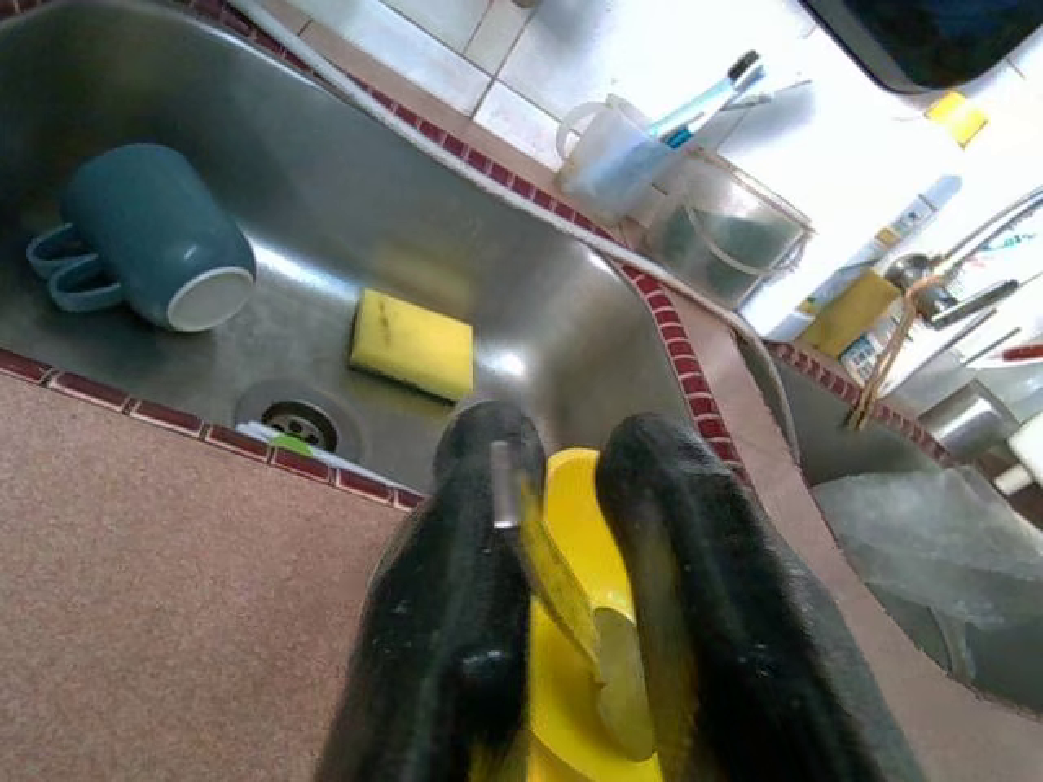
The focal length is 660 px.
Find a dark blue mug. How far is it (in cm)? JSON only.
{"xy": [157, 235], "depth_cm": 37.6}
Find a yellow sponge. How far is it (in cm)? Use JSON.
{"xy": [411, 344], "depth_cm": 50.7}
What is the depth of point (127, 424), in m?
0.18
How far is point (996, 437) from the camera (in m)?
0.73
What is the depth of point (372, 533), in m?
0.20
